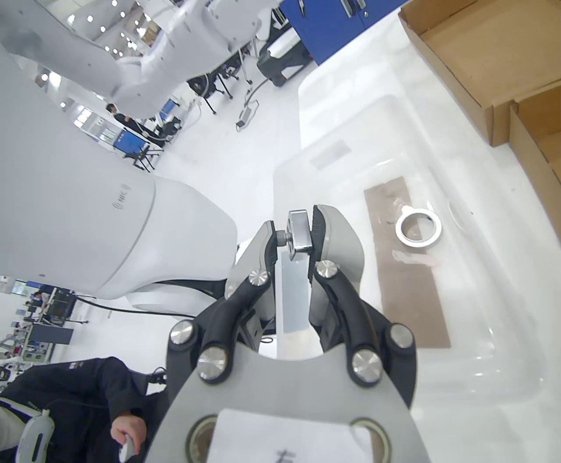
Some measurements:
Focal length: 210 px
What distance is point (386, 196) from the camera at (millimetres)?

304 millimetres.

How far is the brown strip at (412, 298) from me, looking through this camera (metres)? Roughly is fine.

0.24 metres.

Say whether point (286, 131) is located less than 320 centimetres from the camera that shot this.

Yes.

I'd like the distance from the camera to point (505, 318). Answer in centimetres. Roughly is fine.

18 centimetres.

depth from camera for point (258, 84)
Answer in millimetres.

2706 millimetres.

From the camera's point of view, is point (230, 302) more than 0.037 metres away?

Yes.

